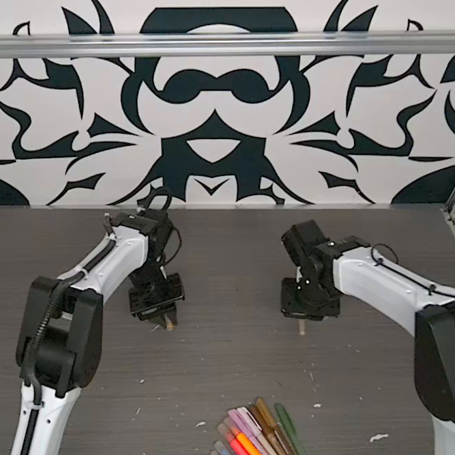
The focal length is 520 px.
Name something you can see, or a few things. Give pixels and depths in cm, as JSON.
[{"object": "dark tan pen", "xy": [265, 410], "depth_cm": 90.5}, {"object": "brown pen", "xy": [252, 408], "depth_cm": 90.8}]
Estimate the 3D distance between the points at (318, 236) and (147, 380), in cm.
40.5
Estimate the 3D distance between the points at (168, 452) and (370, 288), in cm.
44.1
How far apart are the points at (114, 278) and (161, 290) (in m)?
0.247
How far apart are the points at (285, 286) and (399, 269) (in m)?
0.277
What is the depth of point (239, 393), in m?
0.939
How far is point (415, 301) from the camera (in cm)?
58.9
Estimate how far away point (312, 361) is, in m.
0.977
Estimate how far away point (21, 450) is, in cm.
64.0
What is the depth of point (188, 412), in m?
0.912
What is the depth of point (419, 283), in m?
0.615
